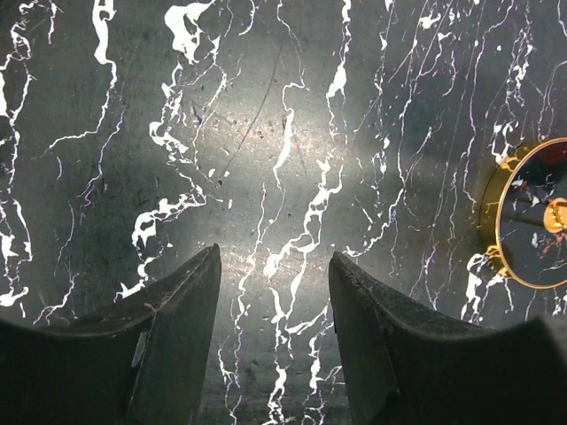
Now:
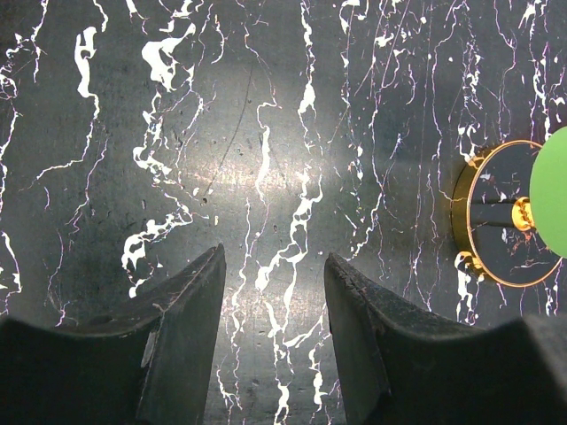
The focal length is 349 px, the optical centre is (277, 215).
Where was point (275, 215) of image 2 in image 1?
[290, 203]
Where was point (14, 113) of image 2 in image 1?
[27, 76]
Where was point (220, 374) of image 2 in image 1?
[221, 354]
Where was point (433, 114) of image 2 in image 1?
[470, 109]
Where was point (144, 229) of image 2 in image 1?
[156, 208]
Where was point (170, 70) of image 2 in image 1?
[194, 40]
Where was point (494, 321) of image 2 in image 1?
[499, 324]
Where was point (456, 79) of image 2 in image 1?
[501, 71]
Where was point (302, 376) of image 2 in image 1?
[301, 362]
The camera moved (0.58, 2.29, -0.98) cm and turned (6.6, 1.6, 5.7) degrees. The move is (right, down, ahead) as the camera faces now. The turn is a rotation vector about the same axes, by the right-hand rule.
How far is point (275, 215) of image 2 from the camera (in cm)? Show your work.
Same point in image 1: (290, 203)
Lens distortion: small
Corrected for the turn = (290, 203) rotated by (-6.6, -1.6, -5.7) degrees = (281, 242)
Shift in y = 242 − 215 = 27 px
Pixels from centre = 242 − 215 = 27 px
Depth = (focal length × move down − pixels from centre × move ahead) / shift = (349 × 2.29 − 27 × (-0.98)) / 27 = (799.21 − (-26.46)) / 27 = 825.67 / 27 = 30.6 cm
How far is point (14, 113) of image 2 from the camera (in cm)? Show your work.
Same point in image 1: (27, 76)
Lens distortion: small
Corrected for the turn = (27, 76) rotated by (-6.6, -1.6, -5.7) degrees = (10, 144)
Shift in y = 144 − 113 = 31 px
Pixels from centre = 144 − 215 = -71 px
Depth = (focal length × move down − pixels from centre × move ahead) / shift = (349 × 2.29 − (-71) × (-0.98)) / 31 = (799.21 − 69.58) / 31 = 729.63 / 31 = 23.5 cm
